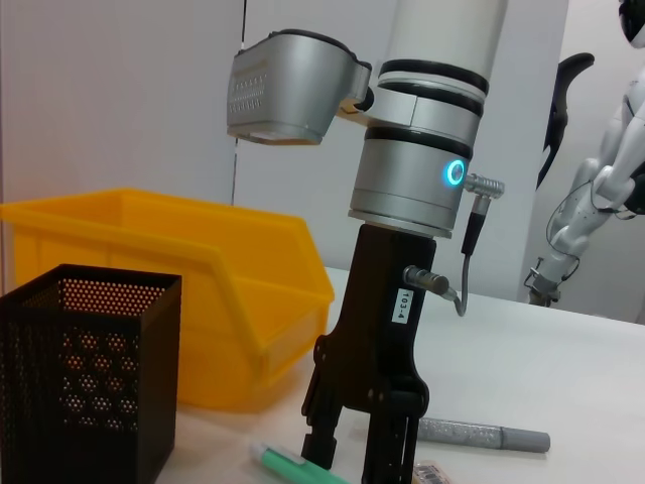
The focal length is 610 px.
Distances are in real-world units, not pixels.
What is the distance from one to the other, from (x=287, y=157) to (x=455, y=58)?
55.8 centimetres

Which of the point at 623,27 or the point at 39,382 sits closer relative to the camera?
the point at 39,382

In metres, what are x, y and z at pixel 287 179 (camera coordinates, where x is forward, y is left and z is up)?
(0.841, 0.039, 0.088)

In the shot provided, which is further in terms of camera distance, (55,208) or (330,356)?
(55,208)

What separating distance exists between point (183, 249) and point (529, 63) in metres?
0.531

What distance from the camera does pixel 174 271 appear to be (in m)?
0.403

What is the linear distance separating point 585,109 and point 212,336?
2206 mm

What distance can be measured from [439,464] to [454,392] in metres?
0.111

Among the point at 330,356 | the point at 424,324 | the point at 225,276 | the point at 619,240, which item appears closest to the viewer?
the point at 330,356

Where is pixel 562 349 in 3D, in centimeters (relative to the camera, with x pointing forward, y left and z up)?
(61.5, -24.5, -10.5)

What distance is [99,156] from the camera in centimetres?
58.8

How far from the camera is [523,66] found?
74.0 cm

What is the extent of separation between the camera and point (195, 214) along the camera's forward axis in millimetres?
537

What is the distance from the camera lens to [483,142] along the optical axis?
0.768 metres

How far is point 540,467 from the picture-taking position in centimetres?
40.1

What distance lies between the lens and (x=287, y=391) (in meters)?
0.470

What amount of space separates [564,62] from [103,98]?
5.624ft

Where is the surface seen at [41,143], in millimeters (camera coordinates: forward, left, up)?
(519, 230, 84)

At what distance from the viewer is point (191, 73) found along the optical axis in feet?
2.354

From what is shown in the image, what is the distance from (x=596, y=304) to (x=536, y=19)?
1790mm

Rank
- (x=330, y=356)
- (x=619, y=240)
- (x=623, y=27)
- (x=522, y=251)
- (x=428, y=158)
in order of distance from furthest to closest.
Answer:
(x=619, y=240), (x=623, y=27), (x=522, y=251), (x=330, y=356), (x=428, y=158)

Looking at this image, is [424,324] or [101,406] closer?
[101,406]

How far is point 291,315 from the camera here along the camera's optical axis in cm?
51.1
